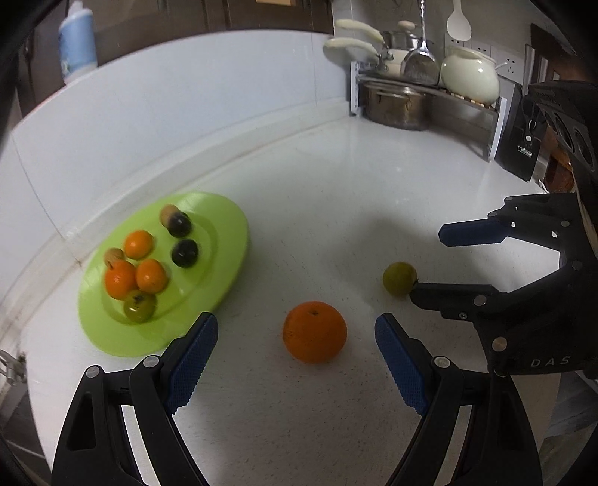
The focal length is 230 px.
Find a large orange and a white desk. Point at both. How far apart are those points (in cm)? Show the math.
Large orange: at (314, 331), depth ≈ 12.8 cm
White desk: at (336, 209), depth ≈ 25.7 cm
Offset in the image plane ≈ 10.2 cm
Depth offset = 25.7 − 12.8 = 12.9 cm
Total distance = √(offset in the image plane² + depth offset²) = √(10.2² + 12.9²) = 16.4 cm
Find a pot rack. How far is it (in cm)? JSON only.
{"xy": [440, 91], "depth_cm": 34.4}
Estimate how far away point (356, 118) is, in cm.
54.0
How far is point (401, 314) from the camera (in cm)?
16.2
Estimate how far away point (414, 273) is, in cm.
16.3
